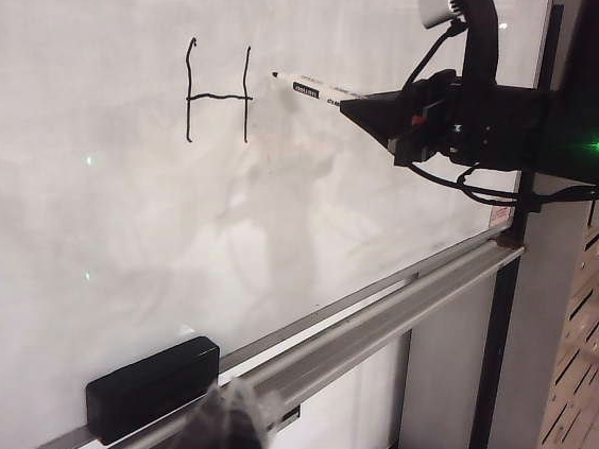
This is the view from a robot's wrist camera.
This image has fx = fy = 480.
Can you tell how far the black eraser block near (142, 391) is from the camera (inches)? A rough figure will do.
~17 inches.
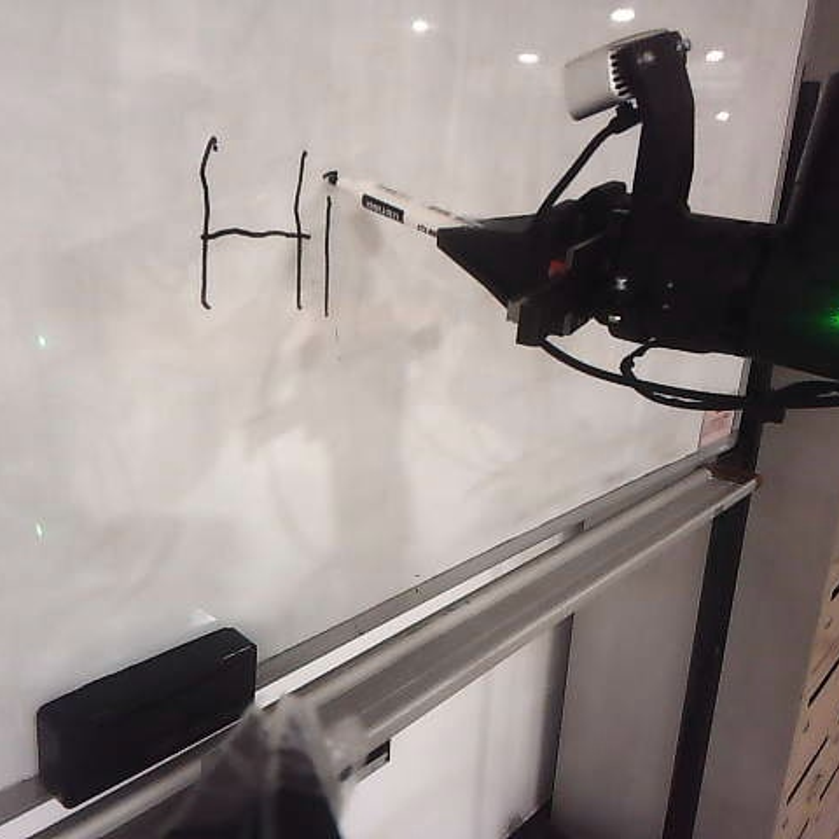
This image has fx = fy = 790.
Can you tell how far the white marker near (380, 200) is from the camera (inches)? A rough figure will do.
~18 inches.
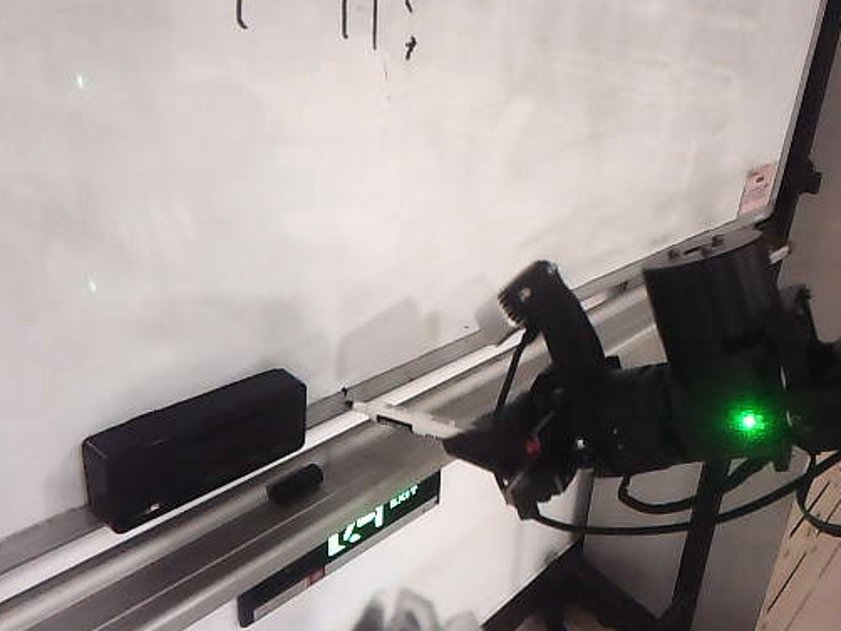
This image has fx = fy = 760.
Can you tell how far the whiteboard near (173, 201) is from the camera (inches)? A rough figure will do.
~15 inches.
